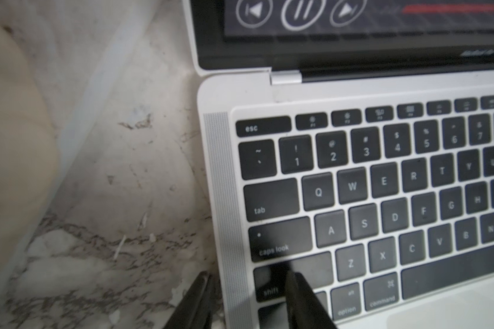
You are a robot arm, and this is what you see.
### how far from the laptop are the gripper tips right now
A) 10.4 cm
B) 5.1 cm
A) 10.4 cm

